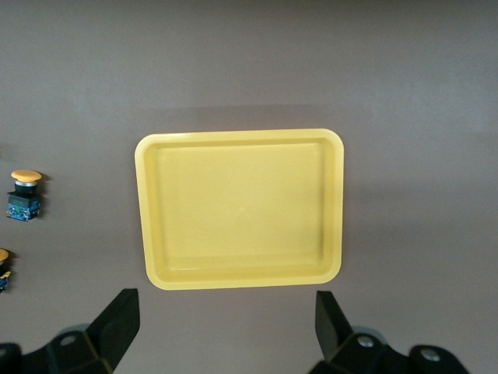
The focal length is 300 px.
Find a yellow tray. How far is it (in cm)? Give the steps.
Location: (241, 206)
Endpoints: (141, 213), (342, 205)
Size in the image = sqrt((342 - 141)^2 + (213 - 205)^2) = 201 px
True size: about 32.9 cm
Depth = focal length * true size / size in the image = 300 * 32.9 / 201 = 49.1 cm
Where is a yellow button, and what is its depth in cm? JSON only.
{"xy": [23, 175], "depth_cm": 48.0}
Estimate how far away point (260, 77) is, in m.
0.486
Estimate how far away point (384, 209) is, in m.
0.529
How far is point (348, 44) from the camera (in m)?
0.479
